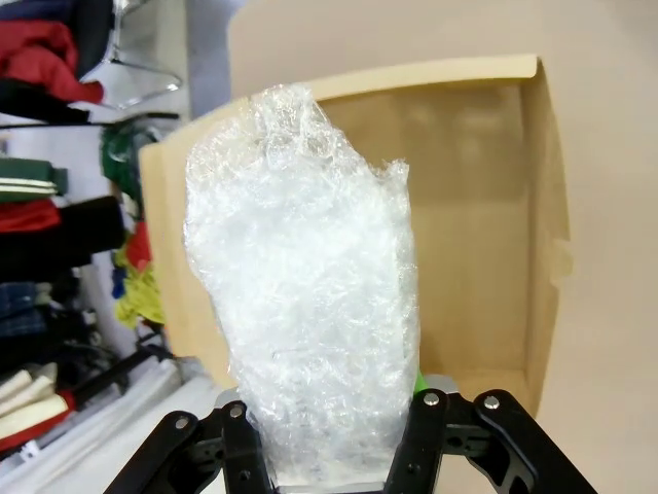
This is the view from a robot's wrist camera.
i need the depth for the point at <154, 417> 1.364 m
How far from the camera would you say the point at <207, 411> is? 1.421 m
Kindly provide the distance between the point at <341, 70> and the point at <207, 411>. 1.494 m
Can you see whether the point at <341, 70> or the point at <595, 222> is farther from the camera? The point at <341, 70>
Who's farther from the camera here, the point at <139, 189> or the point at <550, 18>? The point at <139, 189>
